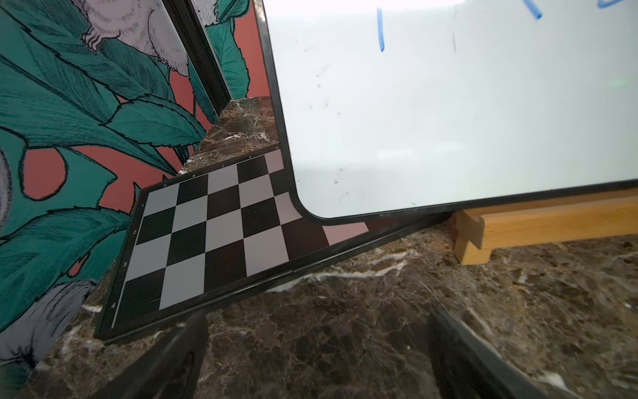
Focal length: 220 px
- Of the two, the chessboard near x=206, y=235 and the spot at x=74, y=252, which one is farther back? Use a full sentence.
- Out of the chessboard near x=206, y=235 and the spot at x=74, y=252, the one further from the camera is the spot at x=74, y=252.
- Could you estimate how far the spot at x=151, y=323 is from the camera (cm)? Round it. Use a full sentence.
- The spot at x=151, y=323 appears at a camera distance of 16 centimeters.
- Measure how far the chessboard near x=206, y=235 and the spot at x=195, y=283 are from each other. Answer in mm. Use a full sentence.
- Going straight from the chessboard near x=206, y=235 to the spot at x=195, y=283 covers 39 millimeters.
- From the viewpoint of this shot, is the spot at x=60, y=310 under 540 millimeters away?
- yes
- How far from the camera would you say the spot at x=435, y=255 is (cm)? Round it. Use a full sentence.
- The range from the camera to the spot at x=435, y=255 is 18 centimeters.
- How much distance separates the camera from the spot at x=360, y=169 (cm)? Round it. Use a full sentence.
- The depth of the spot at x=360, y=169 is 14 centimeters.
